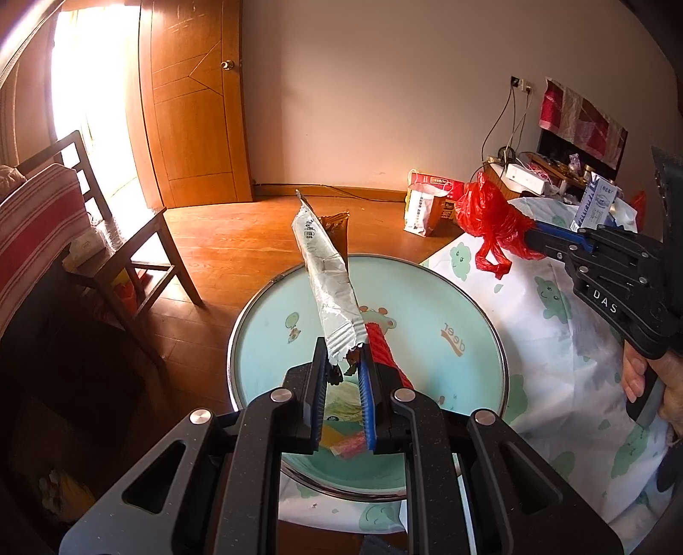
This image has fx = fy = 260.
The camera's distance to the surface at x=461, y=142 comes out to 1.42 m.
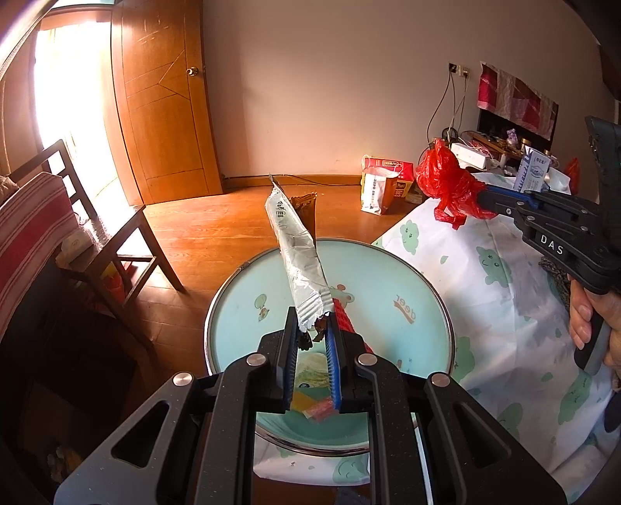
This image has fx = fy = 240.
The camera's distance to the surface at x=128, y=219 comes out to 0.67 m.
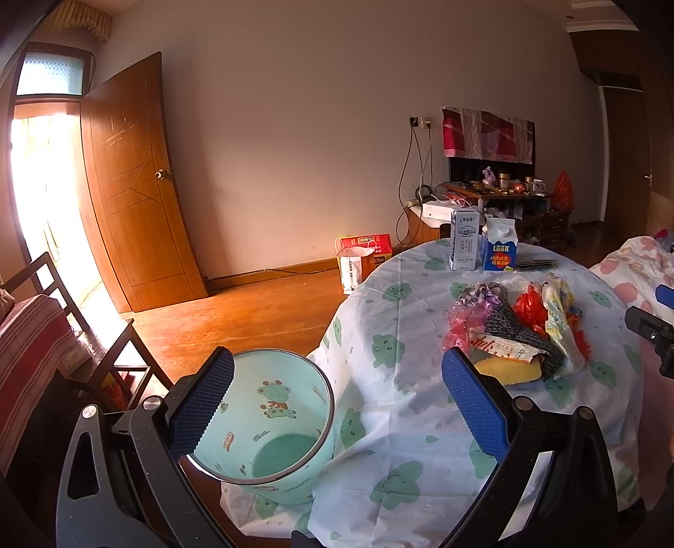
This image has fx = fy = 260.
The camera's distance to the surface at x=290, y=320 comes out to 1.48 m.
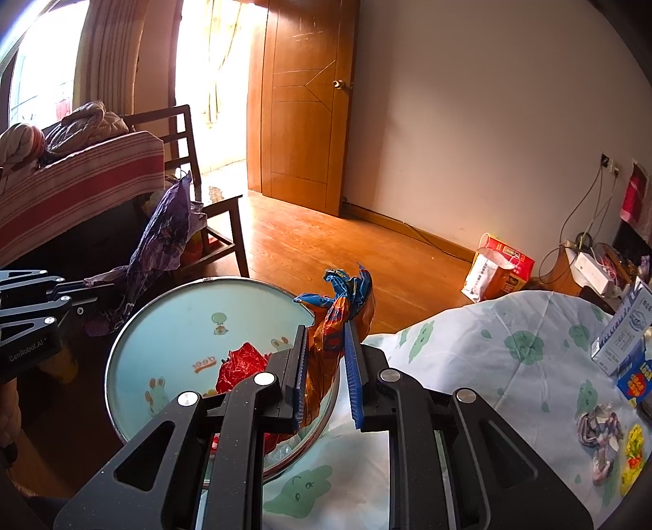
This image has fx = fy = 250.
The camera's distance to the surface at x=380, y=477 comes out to 0.12 m.
